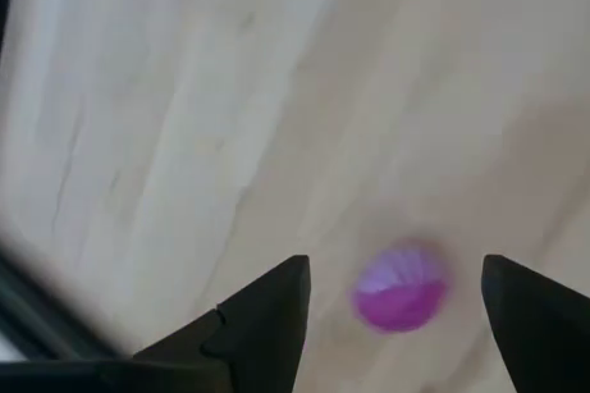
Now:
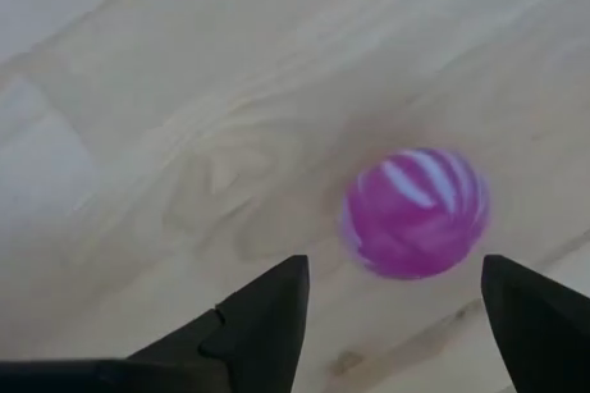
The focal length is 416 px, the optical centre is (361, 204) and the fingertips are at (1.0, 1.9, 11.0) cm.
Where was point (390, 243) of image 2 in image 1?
[384, 309]
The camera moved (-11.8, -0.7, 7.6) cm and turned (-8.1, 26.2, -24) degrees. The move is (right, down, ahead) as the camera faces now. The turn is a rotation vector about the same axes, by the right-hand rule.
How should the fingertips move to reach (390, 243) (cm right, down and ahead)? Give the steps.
Same point in image 1: (384, 309)
Lens distortion: small
Corrected for the turn = (384, 309) rotated by (8.1, -26.2, 24) degrees = (154, 215)
Parallax in x = 154 - 390 = -236 px
Pixels from centre = 154 - 361 = -207 px
Depth = (focal length × move right - pixels from centre × move ahead) / parallax = (416 × (-11.8) - (-207) × 7.6) / (-236) = (-4908.8 - (-1573.2)) / (-236) = -3335.6 / (-236) = 14.1 cm
Right of the camera = (x - centre x) × depth / focal length = (390 - 361) × 14.1 / 416 = 1.0 cm
Down from the camera = (y - centre y) × depth / focal length = (243 - 204) × 14.1 / 416 = 1.3 cm
From the fingertips = (right, down, depth) - fingertips = (1.0, 1.3, 14.1) - (1.0, 1.9, 11.0) = (0.0, -0.6, 3.1) cm
If I closed now, would that point be between the fingertips? no
